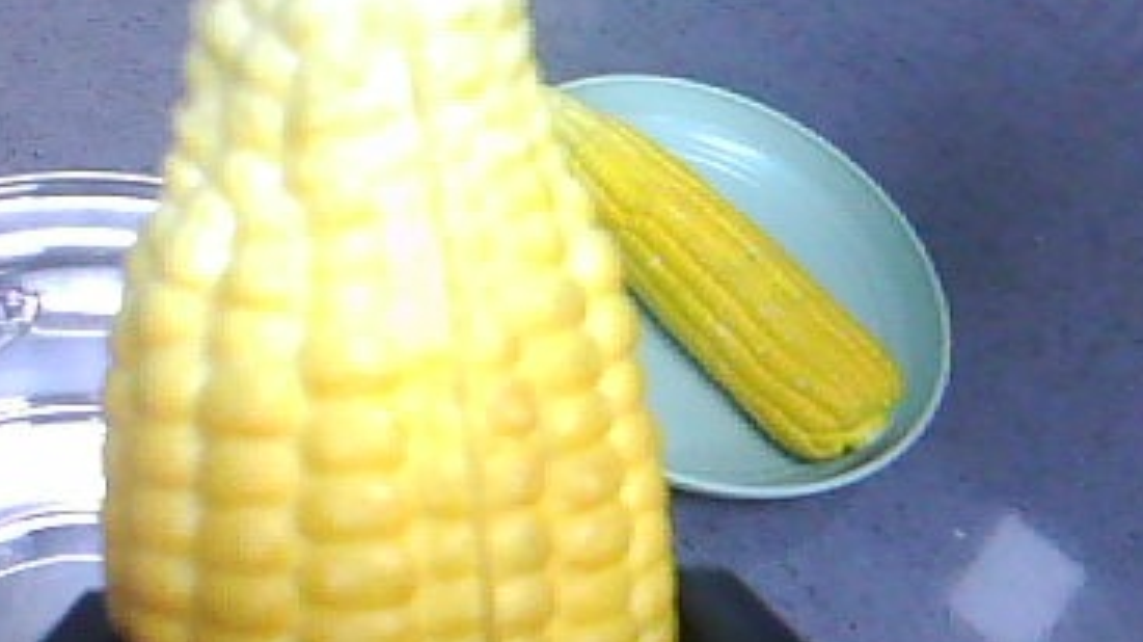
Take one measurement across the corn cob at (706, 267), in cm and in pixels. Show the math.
Physical size ≈ 4.9 cm
Endpoints: (657, 317), (752, 222)
Size in the image = √((752 − 657)² + (317 − 222)²) = 134 px
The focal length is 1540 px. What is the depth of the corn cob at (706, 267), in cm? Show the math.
Depth = focal length × physical size / size in the image = 1540 × 4.9 / 134 = 56.3 cm
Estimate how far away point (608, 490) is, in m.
0.099
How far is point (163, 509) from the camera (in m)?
0.096
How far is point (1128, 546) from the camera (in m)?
0.592
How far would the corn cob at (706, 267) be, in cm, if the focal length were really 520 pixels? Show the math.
Depth = focal length × physical size / size in the image = 520 × 4.9 / 134 = 19.0 cm
